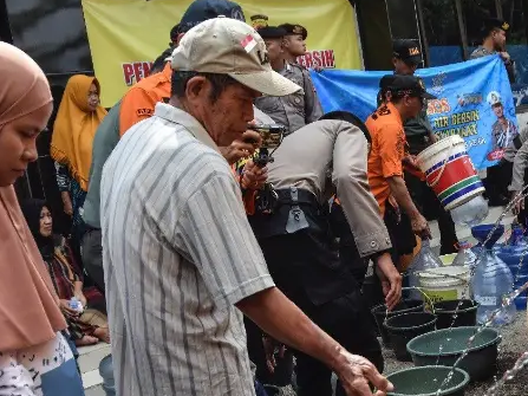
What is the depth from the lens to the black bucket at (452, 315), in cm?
595.3
